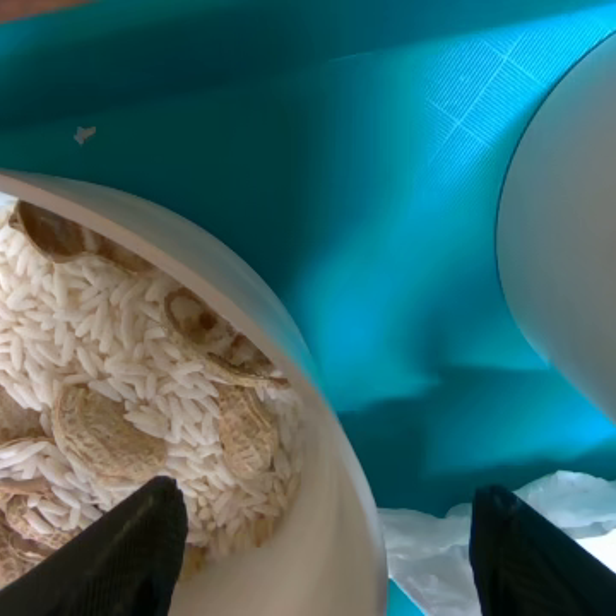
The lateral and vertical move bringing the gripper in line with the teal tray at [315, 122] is 0.1in left and 2.3in up.
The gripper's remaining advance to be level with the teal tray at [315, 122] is 1.2in.
